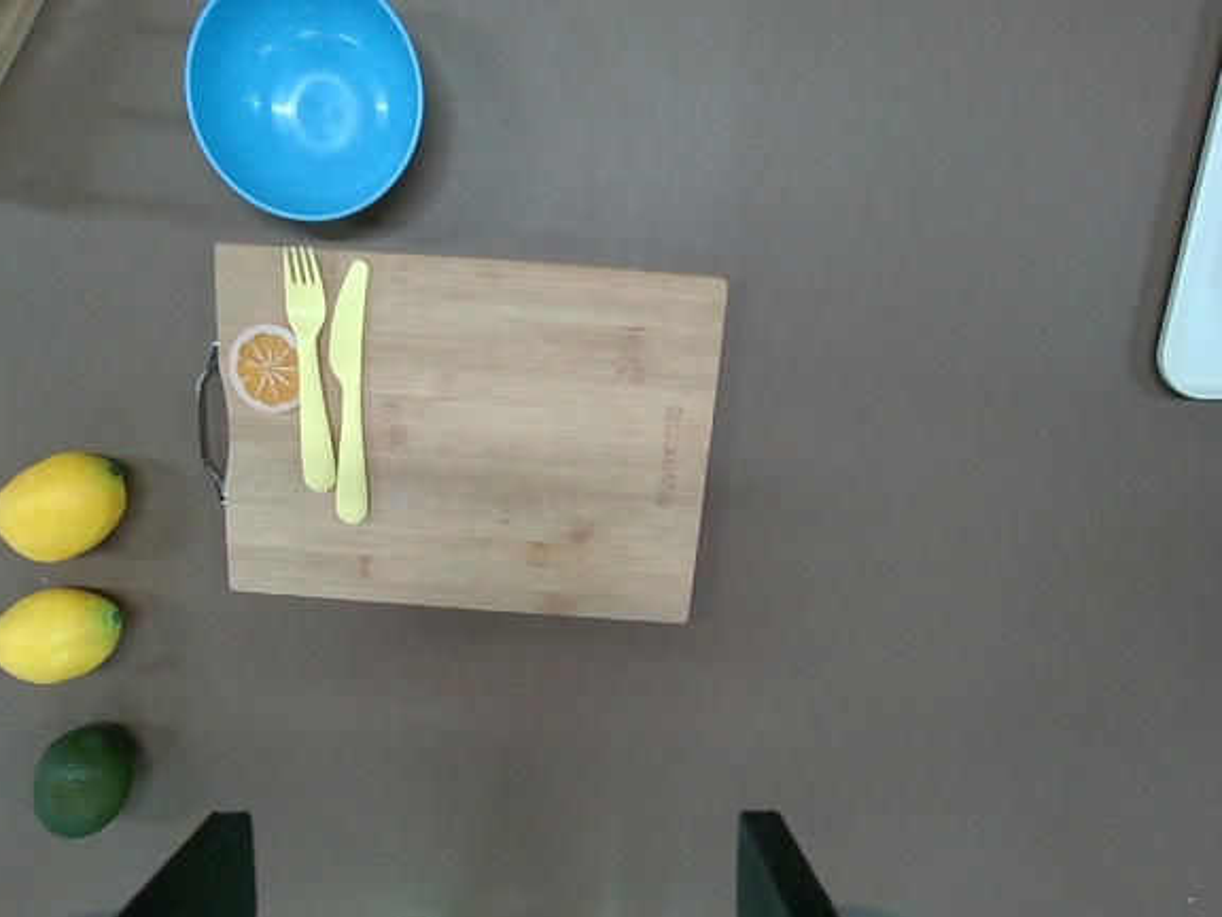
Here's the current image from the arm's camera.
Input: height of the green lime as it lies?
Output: Around 59 millimetres
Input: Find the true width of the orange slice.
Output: Around 44 millimetres
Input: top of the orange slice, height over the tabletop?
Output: Around 16 millimetres
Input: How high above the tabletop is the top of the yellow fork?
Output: Around 19 millimetres
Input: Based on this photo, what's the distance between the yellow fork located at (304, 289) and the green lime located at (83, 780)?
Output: Around 377 millimetres
